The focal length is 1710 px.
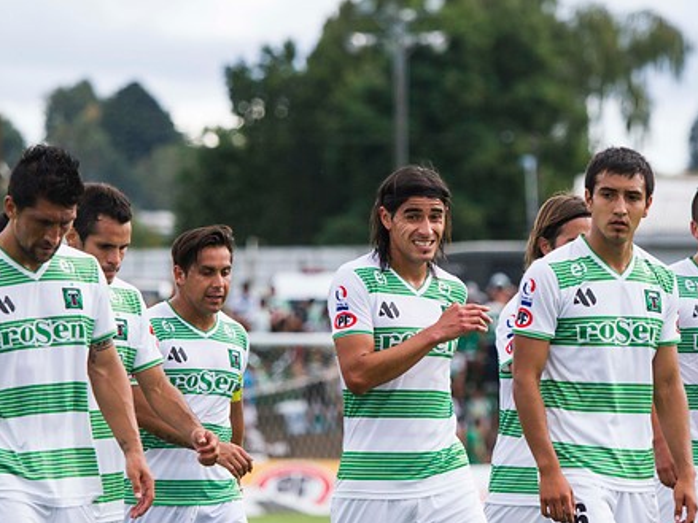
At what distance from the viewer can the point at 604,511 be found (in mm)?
7904

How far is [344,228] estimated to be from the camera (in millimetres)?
63687

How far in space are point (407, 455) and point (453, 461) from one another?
261mm

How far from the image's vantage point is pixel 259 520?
73.6ft

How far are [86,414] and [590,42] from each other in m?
58.7

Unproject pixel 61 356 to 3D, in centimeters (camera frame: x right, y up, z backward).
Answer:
(-122, -41, -732)

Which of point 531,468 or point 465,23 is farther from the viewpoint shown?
point 465,23

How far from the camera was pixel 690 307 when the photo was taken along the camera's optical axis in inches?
383

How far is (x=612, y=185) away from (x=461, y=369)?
60.4 ft

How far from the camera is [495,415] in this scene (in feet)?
85.3

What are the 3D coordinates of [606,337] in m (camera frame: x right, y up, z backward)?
(1.21, -0.36, -8.03)

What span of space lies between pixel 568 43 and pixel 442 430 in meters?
57.1

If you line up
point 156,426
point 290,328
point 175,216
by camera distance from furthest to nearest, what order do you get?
point 175,216 → point 290,328 → point 156,426

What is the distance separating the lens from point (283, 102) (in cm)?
6865

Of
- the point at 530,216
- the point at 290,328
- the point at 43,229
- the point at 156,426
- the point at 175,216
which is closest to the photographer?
the point at 43,229

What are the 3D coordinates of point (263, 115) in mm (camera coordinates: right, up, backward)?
(-3424, 5839, -68670)

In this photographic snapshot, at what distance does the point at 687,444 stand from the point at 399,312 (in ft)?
5.13

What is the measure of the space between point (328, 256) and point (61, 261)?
4718 centimetres

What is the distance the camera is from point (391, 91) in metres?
62.9

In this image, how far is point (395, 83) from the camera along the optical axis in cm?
6223

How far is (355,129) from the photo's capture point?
6335 cm

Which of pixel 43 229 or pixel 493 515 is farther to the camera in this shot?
pixel 493 515
